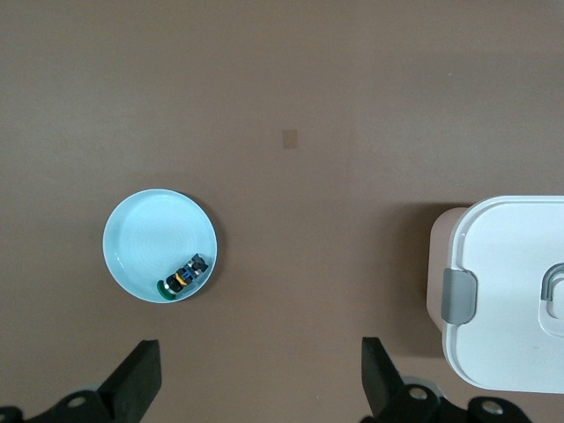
- closer one (the spot at column 530, row 17, the spot at column 524, row 200): The spot at column 524, row 200.
- straight-line distance the spot at column 400, row 183 to the spot at column 530, row 17: 31.1 centimetres.
- depth at the spot at column 243, row 145: 54.2 centimetres.
- the spot at column 524, row 200 ↔ the spot at column 501, row 45 distance: 27.9 centimetres.
